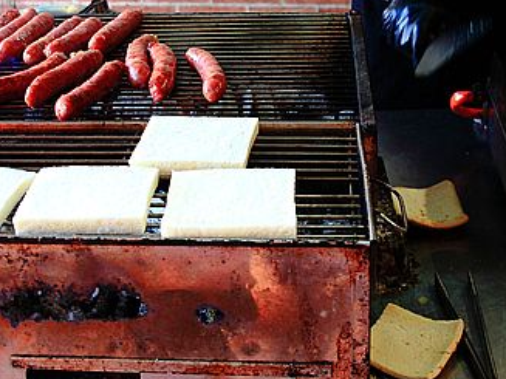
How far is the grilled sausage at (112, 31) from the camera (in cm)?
238.5
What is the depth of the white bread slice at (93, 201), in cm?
143.2
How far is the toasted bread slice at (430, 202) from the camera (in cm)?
216.0
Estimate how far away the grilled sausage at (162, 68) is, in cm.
207.4
